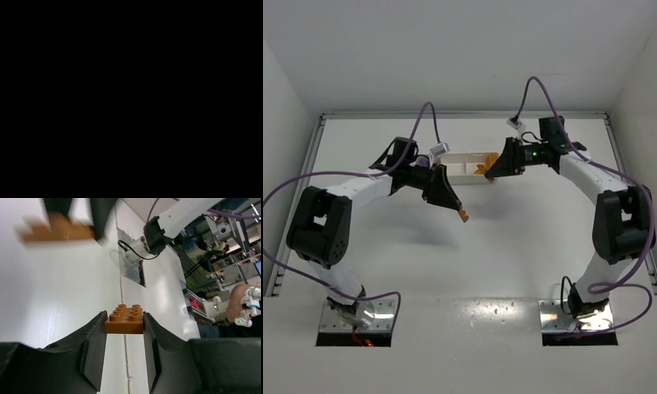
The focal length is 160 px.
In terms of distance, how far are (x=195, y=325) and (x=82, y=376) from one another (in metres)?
0.88

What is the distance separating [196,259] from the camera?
4610mm

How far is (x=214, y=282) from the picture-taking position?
11.478ft

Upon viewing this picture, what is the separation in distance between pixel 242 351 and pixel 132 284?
1.618ft

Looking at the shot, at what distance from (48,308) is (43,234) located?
20.5cm

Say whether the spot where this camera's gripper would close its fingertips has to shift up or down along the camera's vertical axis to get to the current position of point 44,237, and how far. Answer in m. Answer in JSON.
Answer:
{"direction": "up", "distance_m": 0.060}

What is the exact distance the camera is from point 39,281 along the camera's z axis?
288 millimetres

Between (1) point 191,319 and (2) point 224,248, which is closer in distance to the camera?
(1) point 191,319

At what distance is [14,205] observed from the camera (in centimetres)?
30.1

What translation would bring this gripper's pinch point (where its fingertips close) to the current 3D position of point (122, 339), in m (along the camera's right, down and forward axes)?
(-0.016, 0.091, 0.254)

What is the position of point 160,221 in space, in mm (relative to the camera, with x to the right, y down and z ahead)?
(78, -203, 431)

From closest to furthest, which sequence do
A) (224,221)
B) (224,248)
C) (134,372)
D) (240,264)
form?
(134,372) < (224,221) < (240,264) < (224,248)

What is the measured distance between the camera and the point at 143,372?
41.7cm

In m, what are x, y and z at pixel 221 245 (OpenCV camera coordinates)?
(2.179, -1.215, 3.835)

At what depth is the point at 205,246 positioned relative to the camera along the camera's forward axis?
13.668 feet

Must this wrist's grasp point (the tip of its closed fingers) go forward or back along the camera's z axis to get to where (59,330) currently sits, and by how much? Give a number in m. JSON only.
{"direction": "forward", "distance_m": 0.137}

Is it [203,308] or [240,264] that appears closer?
[203,308]

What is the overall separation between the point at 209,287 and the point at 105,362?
3.75m

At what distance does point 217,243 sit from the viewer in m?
3.90

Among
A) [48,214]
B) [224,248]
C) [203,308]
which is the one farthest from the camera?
[224,248]

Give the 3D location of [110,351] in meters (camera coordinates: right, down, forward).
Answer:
(-0.048, 0.125, 0.361)

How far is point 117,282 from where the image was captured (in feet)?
1.54

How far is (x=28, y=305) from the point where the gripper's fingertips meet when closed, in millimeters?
198

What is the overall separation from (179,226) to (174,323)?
1.292ft

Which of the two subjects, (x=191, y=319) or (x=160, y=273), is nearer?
(x=160, y=273)

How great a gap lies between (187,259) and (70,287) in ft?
15.13

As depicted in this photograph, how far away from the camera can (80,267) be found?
377 mm
